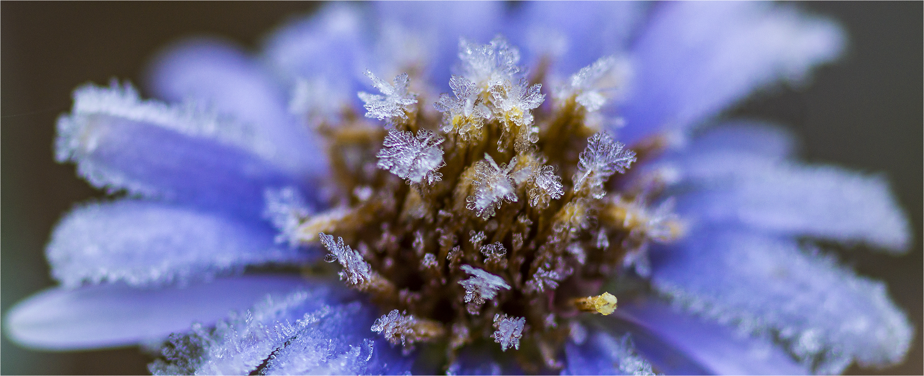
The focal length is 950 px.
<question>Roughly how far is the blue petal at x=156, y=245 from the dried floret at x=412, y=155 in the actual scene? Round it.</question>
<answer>Looks like 1cm.</answer>
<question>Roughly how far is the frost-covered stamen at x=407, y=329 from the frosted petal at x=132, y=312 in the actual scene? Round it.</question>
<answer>Looks like 1cm.</answer>
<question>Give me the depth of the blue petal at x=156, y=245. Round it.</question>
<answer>That's 3cm.</answer>
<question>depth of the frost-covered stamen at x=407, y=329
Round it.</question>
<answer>Its depth is about 3cm.</answer>
